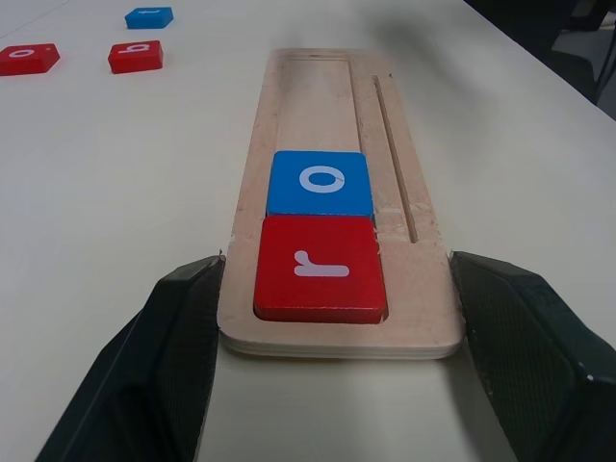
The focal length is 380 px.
Prompt: Tell me how far it is between pixel (403, 381) and pixel (24, 432). [mm]
Response: 88 mm

Prompt: Tell me how far it is between pixel (517, 295) and pixel (198, 299). [mm]
Response: 64 mm

Prompt: Tell me how far it is between pixel (449, 30) and pixel (155, 78). [mm]
Response: 230 mm

